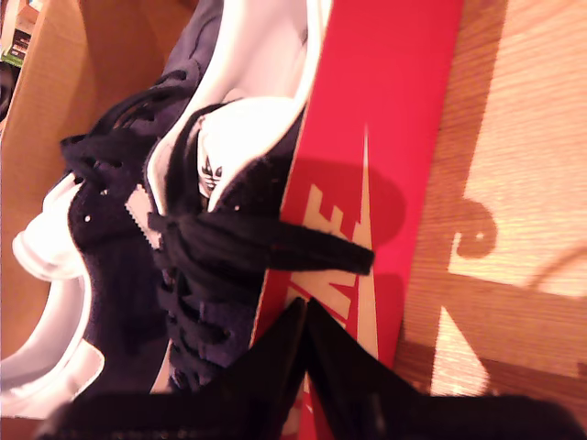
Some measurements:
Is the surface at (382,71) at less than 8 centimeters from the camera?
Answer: no
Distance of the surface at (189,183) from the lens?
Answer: That's 14.8 centimeters.
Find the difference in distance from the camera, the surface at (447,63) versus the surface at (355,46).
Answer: My estimate is 5.7 centimeters.
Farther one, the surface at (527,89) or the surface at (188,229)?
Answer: I'd go with the surface at (527,89).
